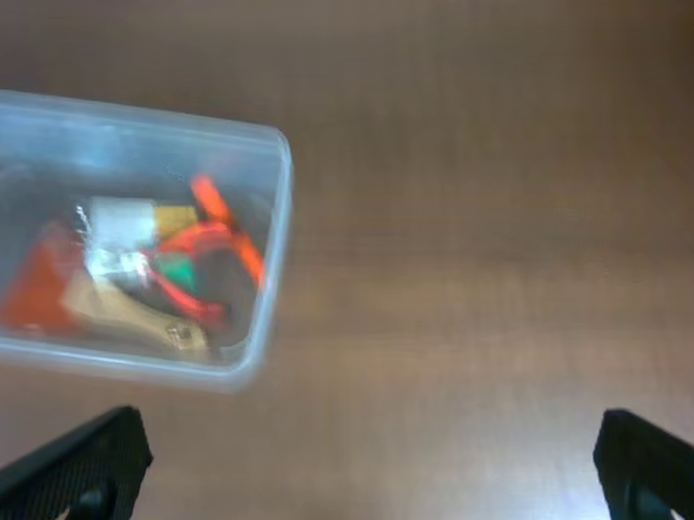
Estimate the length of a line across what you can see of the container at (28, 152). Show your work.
Physical size ≈ 22.7 cm
Edge pixels: (71, 371), (104, 104)
Size in pixels = √((104 - 71)² + (371 - 104)²) = 269 px
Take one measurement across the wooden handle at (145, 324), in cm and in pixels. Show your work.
Physical size ≈ 12.6 cm
Edge pixels: (68, 288), (199, 350)
Size in pixels = √((199 - 68)² + (350 - 288)²) = 145 px
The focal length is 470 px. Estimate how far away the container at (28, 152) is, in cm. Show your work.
Distance from the camera = focal length × physical size / size in pixels = 470 × 22.7 / 269 = 39.7 cm
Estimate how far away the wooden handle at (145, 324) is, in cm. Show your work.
Distance from the camera = focal length × physical size / size in pixels = 470 × 12.6 / 145 = 40.8 cm
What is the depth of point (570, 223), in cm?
45.1
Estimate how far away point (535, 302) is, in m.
0.429
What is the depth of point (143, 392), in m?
0.399
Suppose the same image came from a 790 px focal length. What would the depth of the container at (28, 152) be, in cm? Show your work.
Distance from the camera = focal length × physical size / size in pixels = 790 × 22.7 / 269 = 66.7 cm
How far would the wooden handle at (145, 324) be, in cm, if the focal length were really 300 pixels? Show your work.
Distance from the camera = focal length × physical size / size in pixels = 300 × 12.6 / 145 = 26.1 cm
